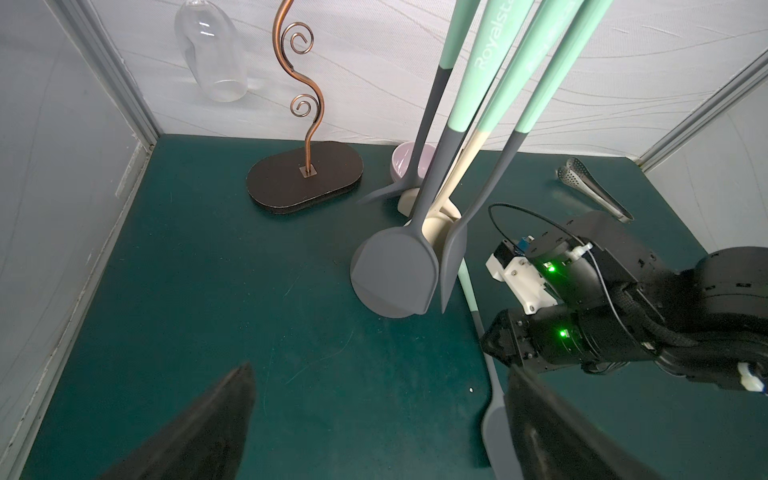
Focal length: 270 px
Operator: How far does the hand have to reach forward to get level with the mint-green handle at pixel (561, 61)?
Robot: Measured along the approach axis, the fingertips are short of the mint-green handle at pixel (561, 61) by 109 mm.
Operator: My fingers vs the mint-green handle at pixel (561, 61): how far apart, left to right?
Robot: The arm's lateral step to align the jaws with the mint-green handle at pixel (561, 61) is 100 mm right.
